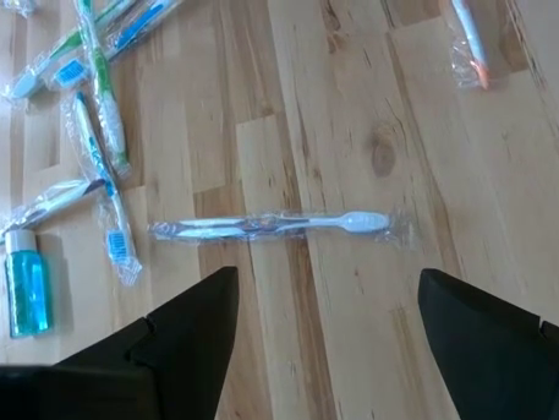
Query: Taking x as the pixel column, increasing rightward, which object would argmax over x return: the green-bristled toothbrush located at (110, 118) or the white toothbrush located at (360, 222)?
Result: the white toothbrush
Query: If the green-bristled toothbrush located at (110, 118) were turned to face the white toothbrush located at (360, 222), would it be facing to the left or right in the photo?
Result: right
